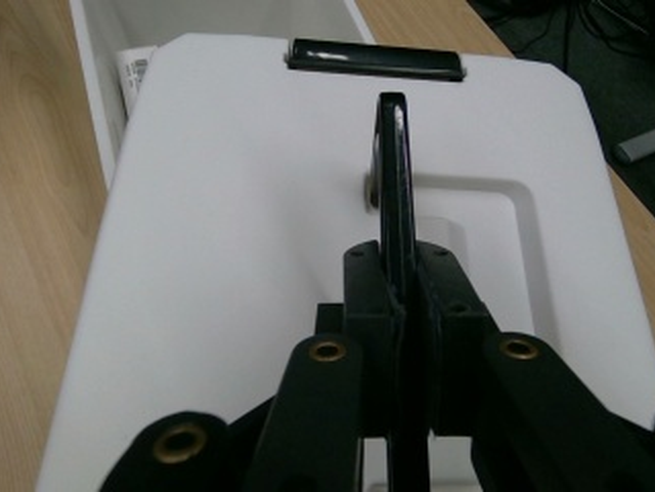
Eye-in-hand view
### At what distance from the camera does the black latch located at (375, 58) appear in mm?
155 millimetres

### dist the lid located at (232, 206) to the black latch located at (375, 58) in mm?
72 millimetres

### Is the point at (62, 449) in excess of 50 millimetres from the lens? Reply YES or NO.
YES

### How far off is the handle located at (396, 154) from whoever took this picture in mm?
105 millimetres

